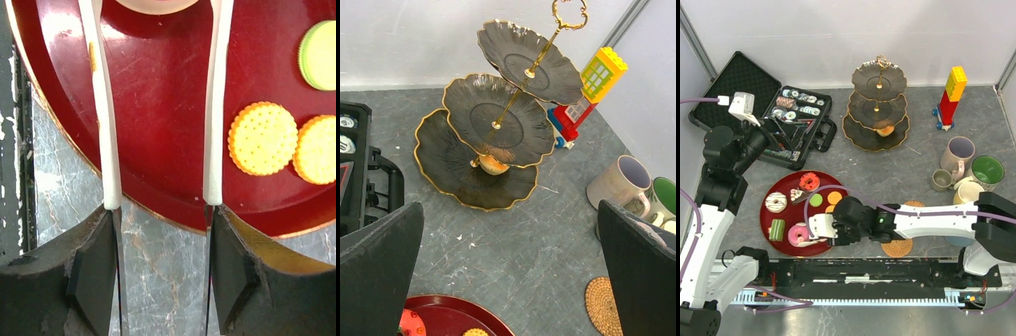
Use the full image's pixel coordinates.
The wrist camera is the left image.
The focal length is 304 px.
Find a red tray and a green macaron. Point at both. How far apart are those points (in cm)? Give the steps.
Red tray: pixel (166, 140), depth ≈ 19.2 cm
Green macaron: pixel (330, 54), depth ≈ 19.7 cm
Offset across the image ≈ 12.2 cm
Depth offset = 19.7 - 19.2 = 0.5 cm
Straight-line distance = sqrt(offset across the image^2 + depth offset^2) = sqrt(12.2^2 + 0.5^2) = 12.2 cm
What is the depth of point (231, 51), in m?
0.190
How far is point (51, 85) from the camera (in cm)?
15.8
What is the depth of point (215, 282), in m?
0.122
